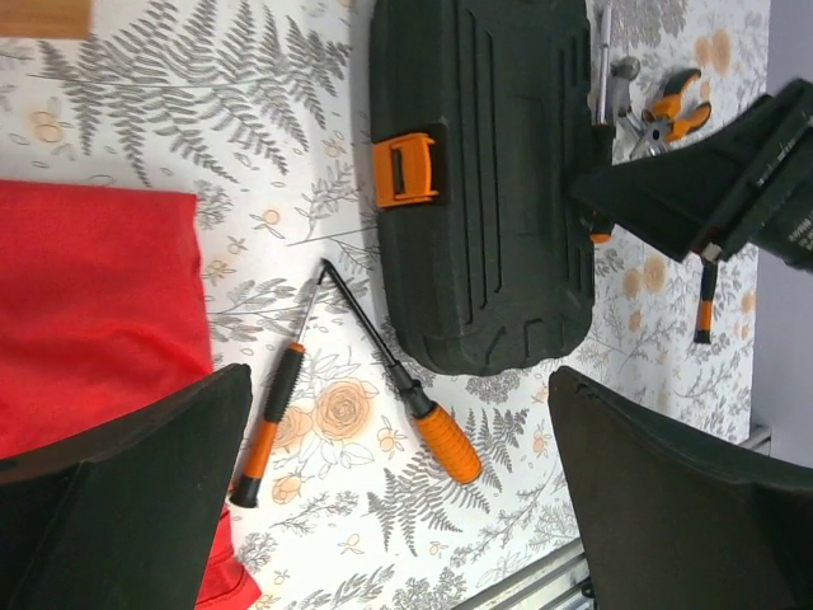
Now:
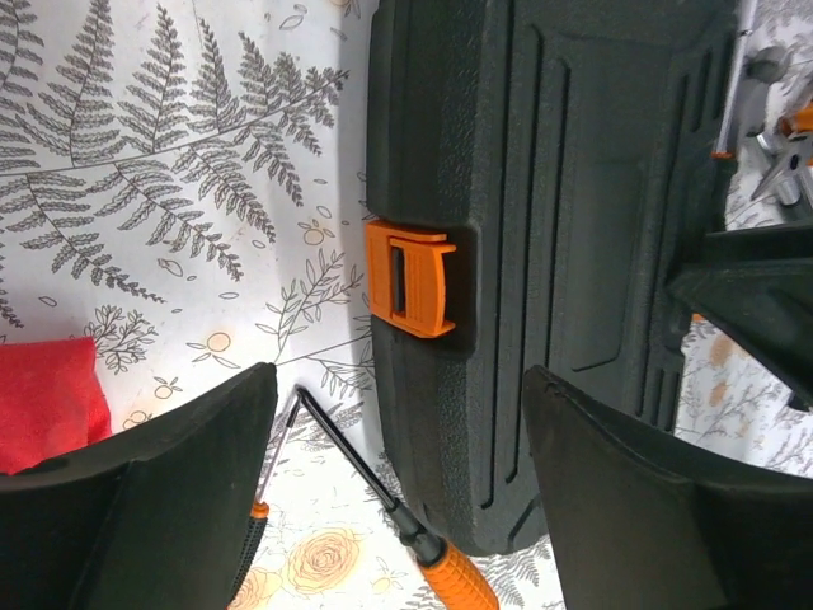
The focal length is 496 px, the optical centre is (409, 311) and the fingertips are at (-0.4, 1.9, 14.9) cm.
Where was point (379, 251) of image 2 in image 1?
[383, 157]
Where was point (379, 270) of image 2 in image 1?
[382, 171]
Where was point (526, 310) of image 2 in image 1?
[481, 185]
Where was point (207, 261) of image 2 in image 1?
[265, 158]
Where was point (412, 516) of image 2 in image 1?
[408, 374]
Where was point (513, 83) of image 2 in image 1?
[460, 40]
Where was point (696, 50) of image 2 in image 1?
[566, 36]
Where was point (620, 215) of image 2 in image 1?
[532, 131]
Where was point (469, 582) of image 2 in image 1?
[455, 434]
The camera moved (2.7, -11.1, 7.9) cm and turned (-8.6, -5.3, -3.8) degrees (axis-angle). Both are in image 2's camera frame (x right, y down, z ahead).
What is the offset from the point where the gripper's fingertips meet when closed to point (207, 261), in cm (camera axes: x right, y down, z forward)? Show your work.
Match in image 1: (265, 158)
Lens distortion: small
Without the rotation = (265, 158) rotated by (8.6, 5.3, 3.8) degrees = (320, 68)
Disparity in y = 68 − 261 = -193 px
Pixels from centre = 68 − 311 = -243 px
Depth = (focal length × move down − pixels from centre × move ahead) ÷ disparity = (496 × (-11.1) − (-243) × 7.9) ÷ (-193) = (-5505.6 − (-1919.7)) ÷ (-193) = -3585.9 ÷ (-193) = 18.6 cm
Right of the camera = (x − centre x) × depth ÷ focal length = (207 − 409) × 18.6 ÷ 496 = -7.6 cm
Down from the camera = (y − centre y) × depth ÷ focal length = (261 − 311) × 18.6 ÷ 496 = -1.9 cm
Offset = (right, down, depth) − fingertips = (-7.6, -1.9, 18.6) − (-0.4, 1.9, 14.9) = (-7.2, -3.8, 3.7) cm
Would the fingertips close on that exact spot? no
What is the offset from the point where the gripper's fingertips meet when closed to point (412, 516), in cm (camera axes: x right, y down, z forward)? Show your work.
Match in image 1: (408, 374)
Lens distortion: small
Without the rotation = (408, 374) rotated by (8.6, 5.3, 3.8) degrees = (452, 301)
Disparity in y = 301 − 516 = -215 px
Pixels from centre = 301 − 311 = -10 px
Depth = (focal length × move down − pixels from centre × move ahead) ÷ disparity = (496 × (-11.1) − (-10) × 7.9) ÷ (-215) = (-5505.6 − (-79)) ÷ (-215) = -5426.6 ÷ (-215) = 25.2 cm
Right of the camera = (x − centre x) × depth ÷ focal length = (412 − 409) × 25.2 ÷ 496 = 0.2 cm
Down from the camera = (y − centre y) × depth ÷ focal length = (516 − 311) × 25.2 ÷ 496 = 10.4 cm
Offset = (right, down, depth) − fingertips = (0.2, 10.4, 25.2) − (-0.4, 1.9, 14.9) = (0.6, 8.5, 10.3) cm
Would the fingertips close on that exact spot? no
